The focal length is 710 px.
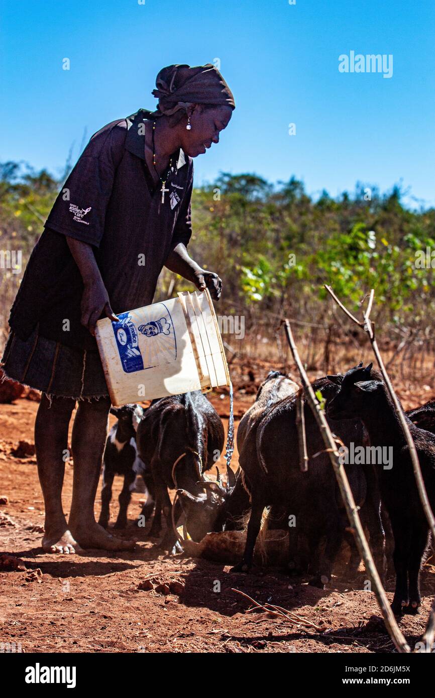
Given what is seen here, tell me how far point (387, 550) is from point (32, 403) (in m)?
5.73

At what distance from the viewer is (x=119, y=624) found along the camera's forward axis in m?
3.13

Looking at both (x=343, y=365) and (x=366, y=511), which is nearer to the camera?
(x=366, y=511)

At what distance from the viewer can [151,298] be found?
14.4 ft

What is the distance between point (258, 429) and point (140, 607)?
148 centimetres

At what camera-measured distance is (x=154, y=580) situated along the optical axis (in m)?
3.77

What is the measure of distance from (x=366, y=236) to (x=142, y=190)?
8.06 m

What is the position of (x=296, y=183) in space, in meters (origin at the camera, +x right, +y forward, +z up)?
(3.03, 27.16, 6.35)

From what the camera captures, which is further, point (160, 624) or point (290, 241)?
point (290, 241)

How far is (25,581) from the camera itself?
3.72 meters

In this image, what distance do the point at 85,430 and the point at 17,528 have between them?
49.2 inches

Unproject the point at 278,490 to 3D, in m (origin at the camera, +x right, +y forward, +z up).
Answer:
(0.38, 4.41, -0.88)

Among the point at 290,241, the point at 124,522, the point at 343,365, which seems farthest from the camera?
the point at 290,241

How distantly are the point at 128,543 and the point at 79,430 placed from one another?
843 mm

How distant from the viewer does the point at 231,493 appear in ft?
15.8

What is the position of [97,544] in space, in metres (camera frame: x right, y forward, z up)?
(-0.75, 4.43, -1.22)

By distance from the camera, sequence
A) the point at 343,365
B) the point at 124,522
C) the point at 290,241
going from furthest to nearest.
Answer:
1. the point at 290,241
2. the point at 343,365
3. the point at 124,522

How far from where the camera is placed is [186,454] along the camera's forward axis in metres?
5.20

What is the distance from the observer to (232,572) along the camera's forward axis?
4199mm

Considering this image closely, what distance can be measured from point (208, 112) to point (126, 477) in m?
3.35

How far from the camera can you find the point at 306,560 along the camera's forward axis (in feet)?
14.3

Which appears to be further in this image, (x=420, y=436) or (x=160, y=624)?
(x=420, y=436)

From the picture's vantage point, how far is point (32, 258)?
407 centimetres
